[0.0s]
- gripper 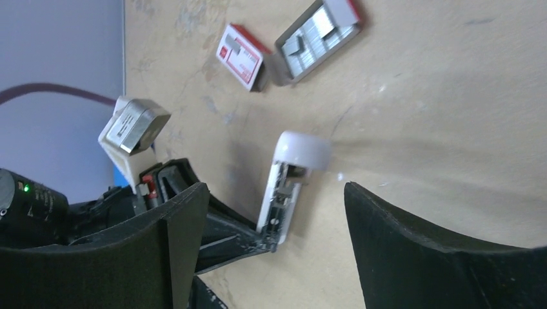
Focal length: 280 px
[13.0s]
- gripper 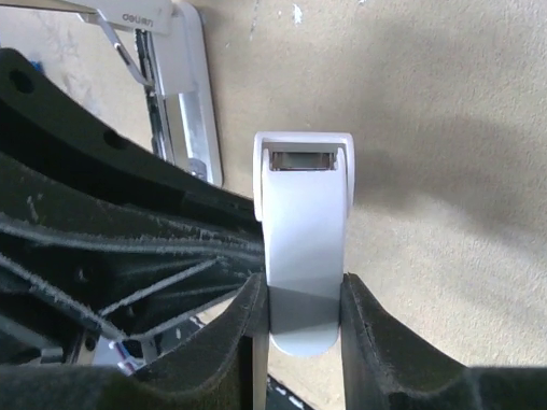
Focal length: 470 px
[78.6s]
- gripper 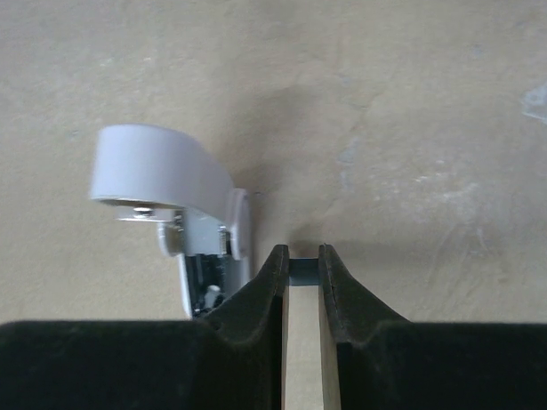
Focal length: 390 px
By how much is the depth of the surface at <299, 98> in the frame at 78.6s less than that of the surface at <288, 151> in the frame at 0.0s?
4.8 centimetres.
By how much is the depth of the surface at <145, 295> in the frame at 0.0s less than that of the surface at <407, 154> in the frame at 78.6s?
6.1 centimetres.
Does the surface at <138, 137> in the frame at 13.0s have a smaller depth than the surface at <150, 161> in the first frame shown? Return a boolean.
False
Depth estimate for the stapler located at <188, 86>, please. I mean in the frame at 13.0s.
Roughly 25.6 centimetres.
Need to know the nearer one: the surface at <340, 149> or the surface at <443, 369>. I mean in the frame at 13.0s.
The surface at <443, 369>.
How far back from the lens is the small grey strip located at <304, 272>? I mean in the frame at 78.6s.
Roughly 14.6 centimetres.
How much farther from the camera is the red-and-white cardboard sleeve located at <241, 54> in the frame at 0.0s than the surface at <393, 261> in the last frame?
11.5 centimetres.
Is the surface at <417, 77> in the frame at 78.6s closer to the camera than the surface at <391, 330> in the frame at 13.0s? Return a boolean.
False
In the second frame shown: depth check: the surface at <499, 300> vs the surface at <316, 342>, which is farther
The surface at <499, 300>.
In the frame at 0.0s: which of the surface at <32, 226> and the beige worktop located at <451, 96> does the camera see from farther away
The surface at <32, 226>.
